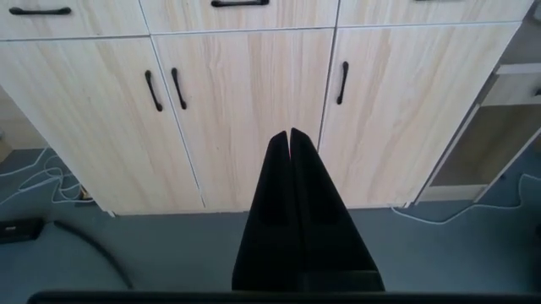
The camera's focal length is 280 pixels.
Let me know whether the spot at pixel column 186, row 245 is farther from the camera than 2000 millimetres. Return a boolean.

False

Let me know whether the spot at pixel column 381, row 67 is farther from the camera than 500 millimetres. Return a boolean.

True

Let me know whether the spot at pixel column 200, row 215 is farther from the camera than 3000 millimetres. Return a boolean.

False

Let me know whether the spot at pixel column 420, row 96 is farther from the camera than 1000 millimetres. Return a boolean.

False

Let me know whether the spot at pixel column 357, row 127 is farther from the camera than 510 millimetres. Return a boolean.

True

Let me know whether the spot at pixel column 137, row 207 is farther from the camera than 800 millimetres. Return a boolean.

True

